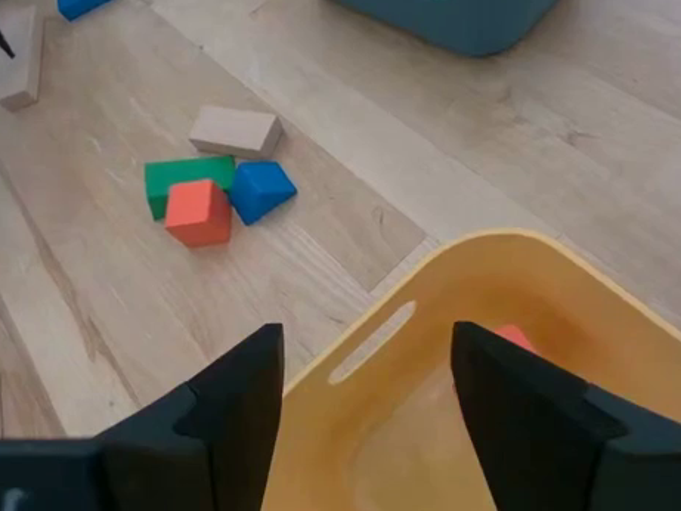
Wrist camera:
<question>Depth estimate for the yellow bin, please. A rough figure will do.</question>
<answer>From where the picture was taken, the yellow bin is about 229 millimetres away.</answer>
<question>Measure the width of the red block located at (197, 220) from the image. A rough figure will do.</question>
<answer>The real-world width of the red block located at (197, 220) is close to 39 millimetres.</answer>
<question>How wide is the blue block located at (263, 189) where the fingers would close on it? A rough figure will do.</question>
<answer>The blue block located at (263, 189) measures 39 millimetres across.</answer>
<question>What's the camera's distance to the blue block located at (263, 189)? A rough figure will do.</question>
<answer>The distance from the camera to the blue block located at (263, 189) comes out to 291 millimetres.</answer>
